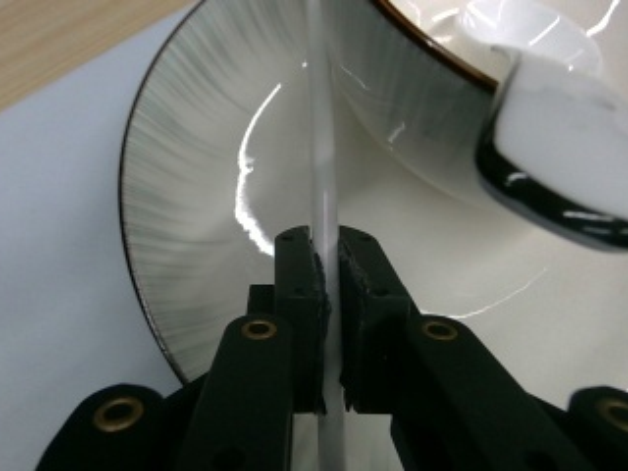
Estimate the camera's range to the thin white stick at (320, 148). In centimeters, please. 12.1 cm
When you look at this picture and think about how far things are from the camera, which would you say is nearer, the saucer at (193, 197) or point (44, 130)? the saucer at (193, 197)
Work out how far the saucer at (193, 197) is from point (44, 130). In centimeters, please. 7.3 cm
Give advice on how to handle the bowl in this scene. Take the spoon out first, then lift the bowl gently by its rim so the glossy surface doesn't slip or chip.
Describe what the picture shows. A black two-fingered gripper holds a thin white stick above a glossy pale plate with a dark rim, beside a bowl with a white and black spoon in it.
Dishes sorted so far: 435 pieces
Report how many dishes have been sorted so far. 435 pieces
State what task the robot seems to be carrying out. The gripper seems to be moving a thin white stick over or onto some dishes.
